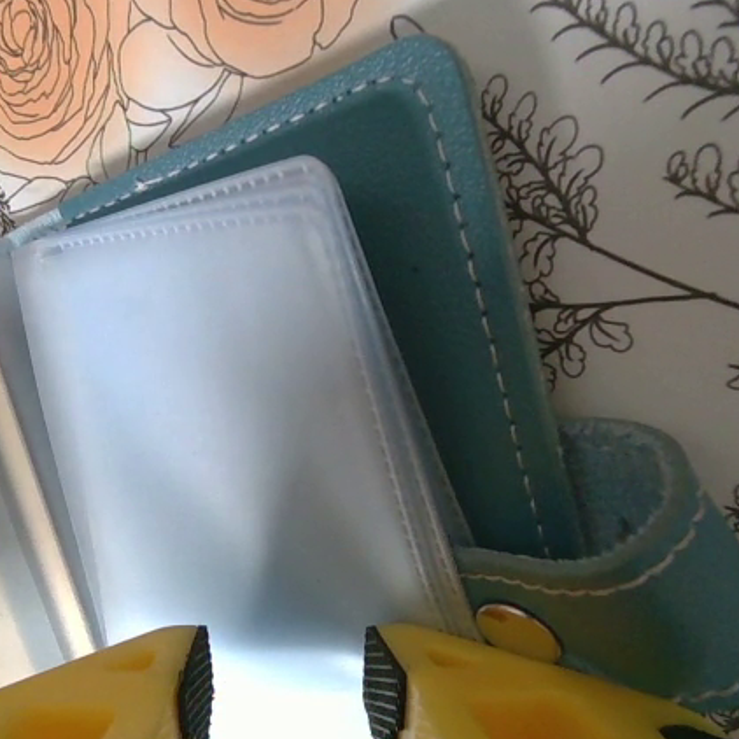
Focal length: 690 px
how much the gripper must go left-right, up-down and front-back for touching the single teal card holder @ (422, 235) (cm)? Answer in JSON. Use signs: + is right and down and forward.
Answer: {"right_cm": 1.3, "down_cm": -5.7, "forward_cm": 0.1}
